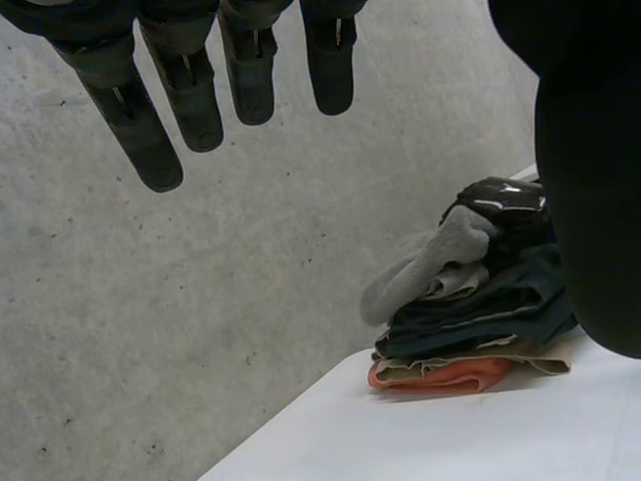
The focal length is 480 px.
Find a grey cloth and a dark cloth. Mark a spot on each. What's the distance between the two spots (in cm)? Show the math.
Grey cloth: pixel (460, 239), depth ~ 54.0 cm
Dark cloth: pixel (522, 303), depth ~ 53.1 cm
Offset in the image plane ~ 9.9 cm
Depth offset = 54.0 - 53.1 = 0.9 cm
Straight-line distance = sqrt(offset in the image plane**2 + depth offset**2) = sqrt(9.9**2 + 0.9**2) = 9.9 cm
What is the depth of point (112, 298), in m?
0.660
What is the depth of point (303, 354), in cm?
89.7
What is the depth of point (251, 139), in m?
0.910
